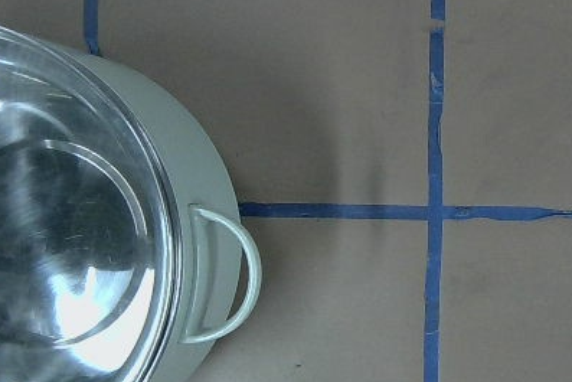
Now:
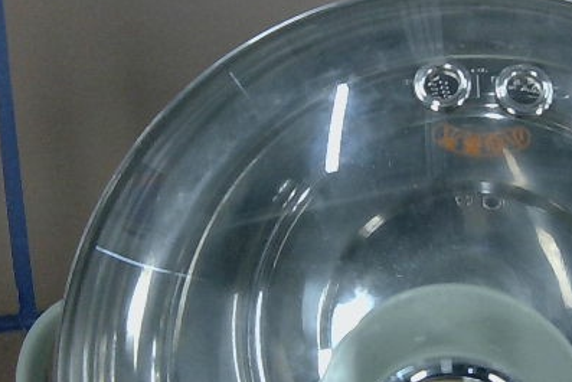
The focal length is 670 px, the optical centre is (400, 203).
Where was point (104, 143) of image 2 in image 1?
out of view
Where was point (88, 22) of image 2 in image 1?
out of view
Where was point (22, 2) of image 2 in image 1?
out of view
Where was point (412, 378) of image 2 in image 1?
out of view
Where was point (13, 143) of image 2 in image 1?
out of view
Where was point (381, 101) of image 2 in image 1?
out of view
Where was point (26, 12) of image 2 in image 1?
out of view
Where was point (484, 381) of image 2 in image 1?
out of view
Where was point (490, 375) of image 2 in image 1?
out of view
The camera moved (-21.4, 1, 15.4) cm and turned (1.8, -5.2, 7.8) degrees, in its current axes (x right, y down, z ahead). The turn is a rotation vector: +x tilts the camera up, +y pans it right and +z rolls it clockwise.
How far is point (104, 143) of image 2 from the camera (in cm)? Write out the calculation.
Same point in image 1: out of view, so can't triangulate
Estimated depth ≈ 35.4 cm
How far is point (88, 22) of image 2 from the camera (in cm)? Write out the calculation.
Same point in image 1: out of view, so can't triangulate
Estimated depth ≈ 35.5 cm
